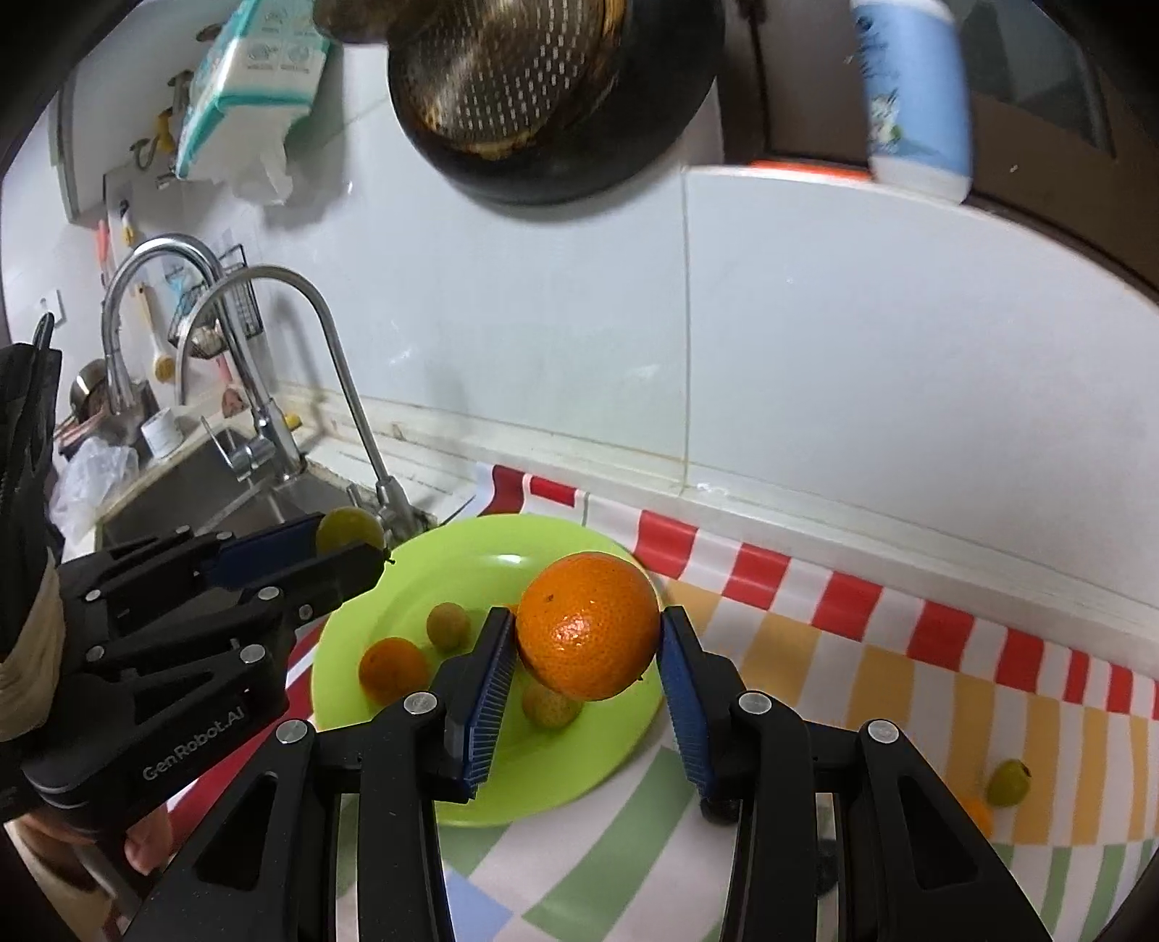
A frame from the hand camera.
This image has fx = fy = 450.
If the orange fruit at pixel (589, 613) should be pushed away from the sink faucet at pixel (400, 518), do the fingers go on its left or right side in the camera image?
Left.
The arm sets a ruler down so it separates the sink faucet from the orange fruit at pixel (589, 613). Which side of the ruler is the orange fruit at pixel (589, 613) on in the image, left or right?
Right.
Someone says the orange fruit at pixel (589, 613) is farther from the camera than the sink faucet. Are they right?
No.
